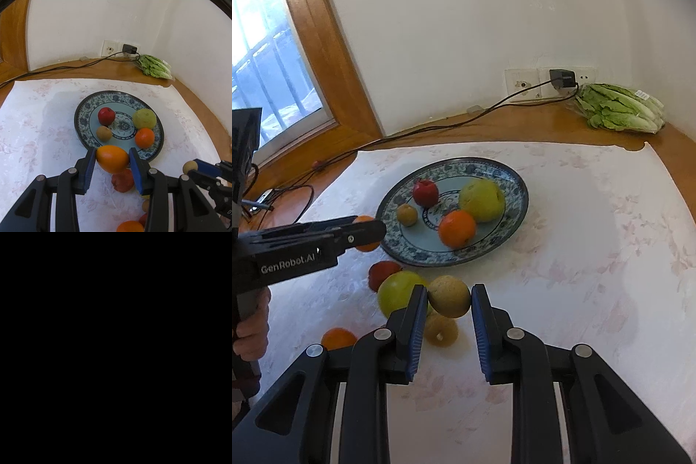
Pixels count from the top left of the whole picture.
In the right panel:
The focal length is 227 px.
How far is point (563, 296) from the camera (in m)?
0.164
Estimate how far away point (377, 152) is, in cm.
45.4
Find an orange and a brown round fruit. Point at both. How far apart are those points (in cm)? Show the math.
Orange: at (338, 338), depth: about 15.5 cm
Brown round fruit: at (449, 296), depth: about 10.8 cm
Offset across the image: about 10.6 cm
Depth offset = 15.5 - 10.8 = 4.7 cm
Total distance = sqrt(offset across the image^2 + depth offset^2) = sqrt(10.6^2 + 4.7^2) = 11.6 cm
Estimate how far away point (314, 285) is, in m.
0.238
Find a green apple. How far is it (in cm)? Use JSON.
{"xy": [397, 293], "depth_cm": 15.9}
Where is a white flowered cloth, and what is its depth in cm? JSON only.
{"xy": [597, 265], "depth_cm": 17.0}
